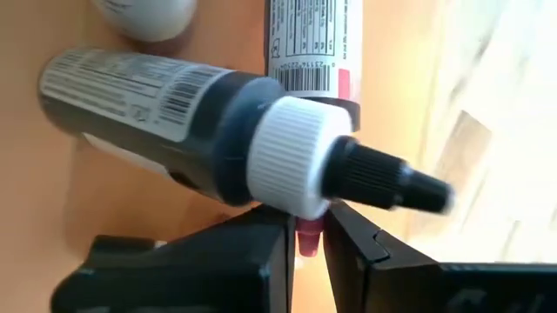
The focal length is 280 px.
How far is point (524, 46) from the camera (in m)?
0.202
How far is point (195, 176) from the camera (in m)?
0.073
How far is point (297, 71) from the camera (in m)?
0.086
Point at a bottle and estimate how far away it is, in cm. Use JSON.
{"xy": [202, 121], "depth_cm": 7.0}
